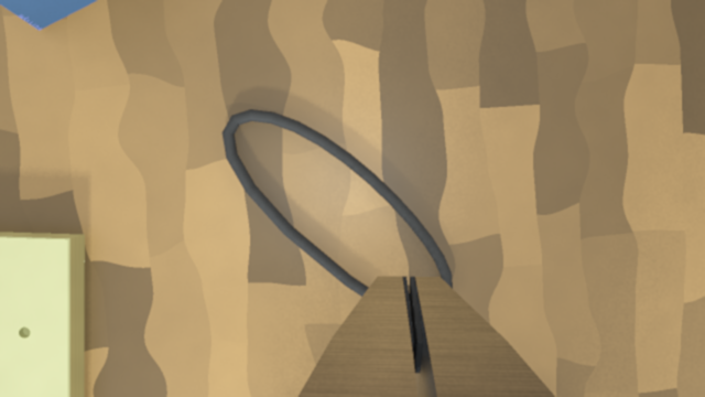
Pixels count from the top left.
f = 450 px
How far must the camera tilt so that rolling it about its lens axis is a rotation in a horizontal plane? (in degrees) 5 deg
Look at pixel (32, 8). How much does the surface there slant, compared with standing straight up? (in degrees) 12 deg
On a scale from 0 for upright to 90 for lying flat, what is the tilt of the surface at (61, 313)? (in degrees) 90 deg
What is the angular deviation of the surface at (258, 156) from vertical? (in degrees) 90 deg
